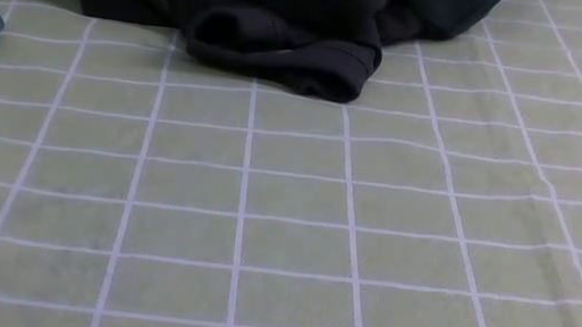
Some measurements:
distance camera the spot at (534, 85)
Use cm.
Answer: ~61.6 cm
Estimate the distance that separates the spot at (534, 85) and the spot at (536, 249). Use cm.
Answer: ~18.0 cm
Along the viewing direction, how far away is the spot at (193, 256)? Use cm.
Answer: ~42.1 cm
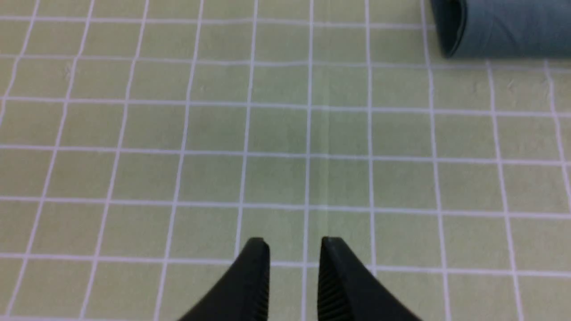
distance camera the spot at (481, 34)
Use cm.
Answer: ~30.4 cm
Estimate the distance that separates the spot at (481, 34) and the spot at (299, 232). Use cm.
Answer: ~20.1 cm
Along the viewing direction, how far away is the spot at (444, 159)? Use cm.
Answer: ~30.6 cm
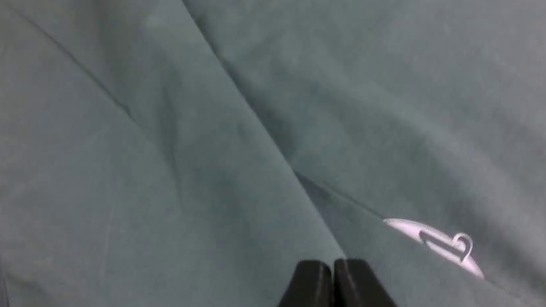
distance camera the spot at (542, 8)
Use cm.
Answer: ~31.2 cm
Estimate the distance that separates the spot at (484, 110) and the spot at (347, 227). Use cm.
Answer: ~9.1 cm
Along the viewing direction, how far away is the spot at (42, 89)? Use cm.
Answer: ~31.4 cm
